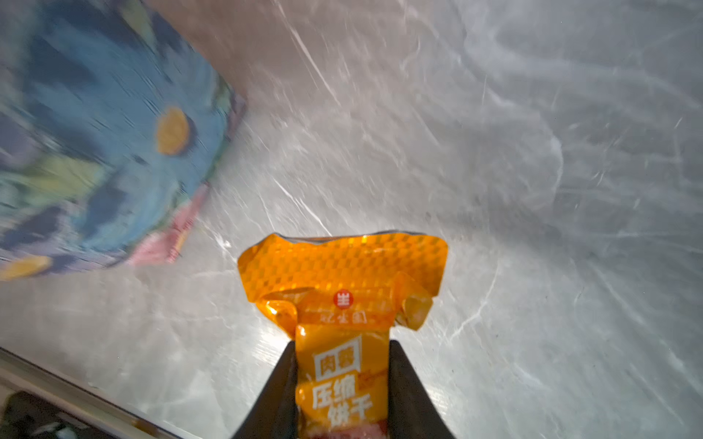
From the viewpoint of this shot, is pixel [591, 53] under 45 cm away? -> Yep
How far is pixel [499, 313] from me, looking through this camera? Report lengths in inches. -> 9.3 in
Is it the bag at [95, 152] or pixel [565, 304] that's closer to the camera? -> The bag at [95, 152]
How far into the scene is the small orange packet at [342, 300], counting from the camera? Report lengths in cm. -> 8.1 cm
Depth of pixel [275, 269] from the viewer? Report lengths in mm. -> 82 mm
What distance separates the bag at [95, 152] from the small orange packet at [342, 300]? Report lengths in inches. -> 7.5 in
